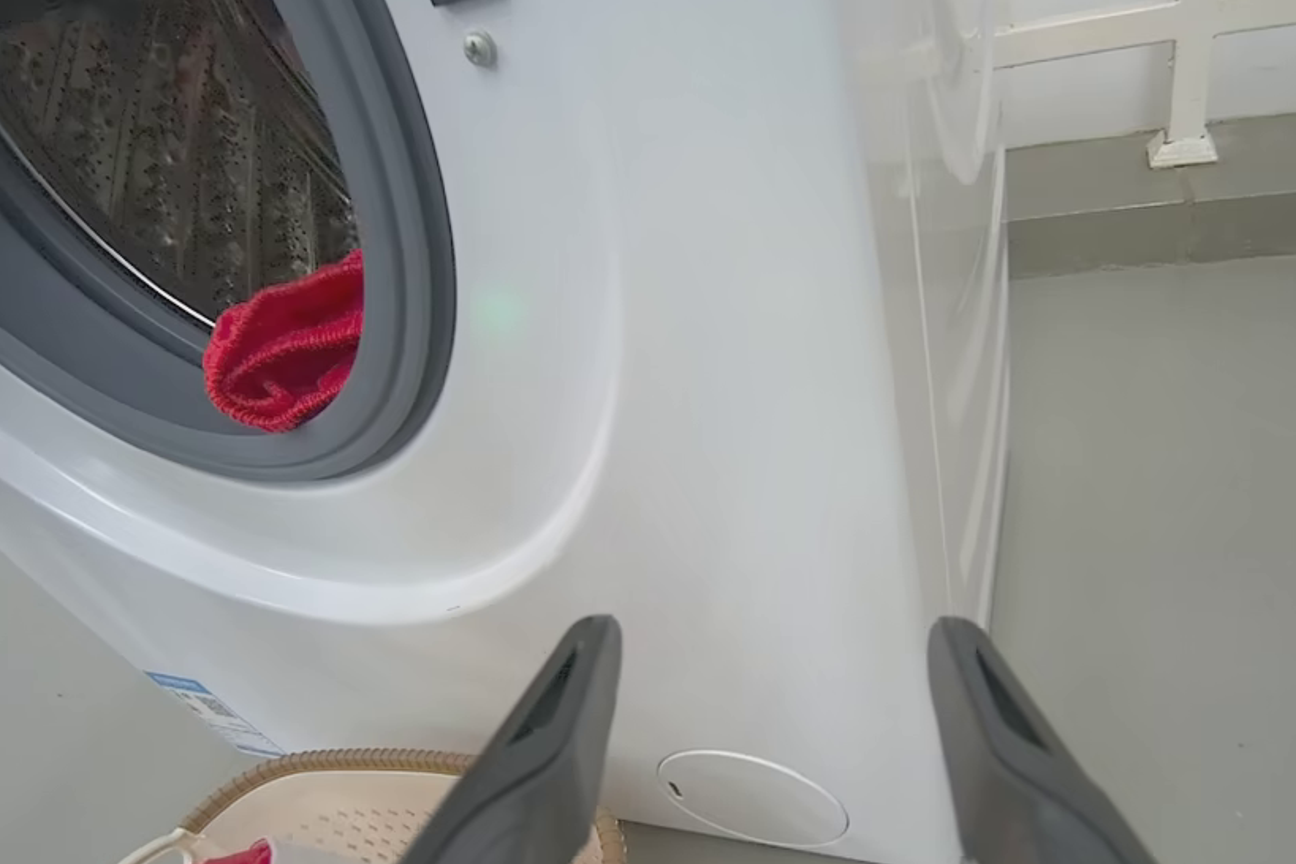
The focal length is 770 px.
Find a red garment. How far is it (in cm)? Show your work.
Location: (280, 350)
Opposite edges: (269, 286), (320, 411)
Span in the image = √((320 - 269)² + (411 - 286)²) = 135 px
Physical span ≈ 5.2 cm
Depth = focal length × physical span / span in the image = 770 × 5.2 / 135 = 29.7 cm
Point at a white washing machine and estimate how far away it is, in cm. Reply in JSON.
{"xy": [640, 144], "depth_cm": 18.1}
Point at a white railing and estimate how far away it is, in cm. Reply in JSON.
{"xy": [1181, 21], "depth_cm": 75.0}
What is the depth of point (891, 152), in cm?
18.8
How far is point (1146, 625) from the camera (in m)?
0.51
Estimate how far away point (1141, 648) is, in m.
0.50
